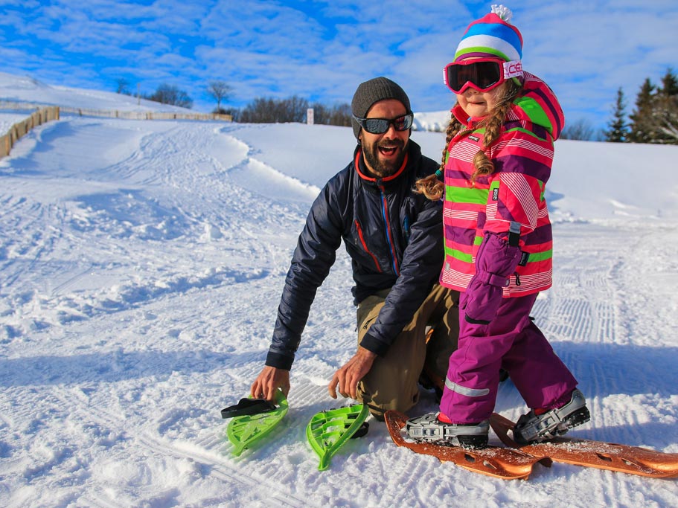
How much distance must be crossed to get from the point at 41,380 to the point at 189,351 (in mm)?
817

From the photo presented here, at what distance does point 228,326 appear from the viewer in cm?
378

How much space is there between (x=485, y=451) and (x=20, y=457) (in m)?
1.84

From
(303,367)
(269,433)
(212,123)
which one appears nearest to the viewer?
(269,433)

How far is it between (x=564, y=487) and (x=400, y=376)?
82 cm

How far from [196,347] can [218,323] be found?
20.0 inches

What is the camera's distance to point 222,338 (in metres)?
3.53

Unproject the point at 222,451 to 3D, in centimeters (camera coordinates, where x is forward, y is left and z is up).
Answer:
(215, 48, -81)

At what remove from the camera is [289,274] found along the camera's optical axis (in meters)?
2.58

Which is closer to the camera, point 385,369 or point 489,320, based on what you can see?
point 489,320

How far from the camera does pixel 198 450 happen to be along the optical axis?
7.06ft

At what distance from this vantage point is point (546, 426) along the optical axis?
6.90ft

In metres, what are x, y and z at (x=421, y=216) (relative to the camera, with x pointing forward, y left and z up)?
(2.48, -0.40, 0.18)

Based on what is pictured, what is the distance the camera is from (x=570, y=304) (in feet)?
14.2

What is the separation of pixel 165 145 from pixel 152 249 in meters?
11.9

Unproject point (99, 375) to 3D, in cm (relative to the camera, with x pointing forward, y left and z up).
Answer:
(292, 134, -68)

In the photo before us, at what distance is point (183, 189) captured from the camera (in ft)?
34.6

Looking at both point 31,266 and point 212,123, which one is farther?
point 212,123

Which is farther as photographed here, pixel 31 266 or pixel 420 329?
pixel 31 266

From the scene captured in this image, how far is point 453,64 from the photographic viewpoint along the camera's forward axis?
210 centimetres

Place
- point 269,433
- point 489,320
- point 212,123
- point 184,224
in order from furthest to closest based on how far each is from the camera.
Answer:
1. point 212,123
2. point 184,224
3. point 269,433
4. point 489,320

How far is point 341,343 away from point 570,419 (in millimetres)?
1651

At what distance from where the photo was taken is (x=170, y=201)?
899 centimetres
